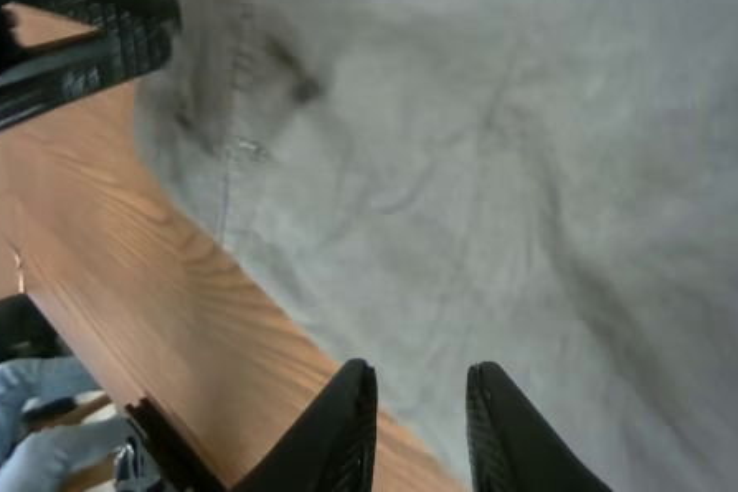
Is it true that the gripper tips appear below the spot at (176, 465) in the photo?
no
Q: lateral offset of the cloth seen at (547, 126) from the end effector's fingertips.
right: 4.4 cm
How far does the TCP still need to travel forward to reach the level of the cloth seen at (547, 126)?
approximately 11.0 cm
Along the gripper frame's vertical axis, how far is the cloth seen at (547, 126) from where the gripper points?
up: 1.4 cm
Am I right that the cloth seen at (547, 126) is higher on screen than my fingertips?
yes
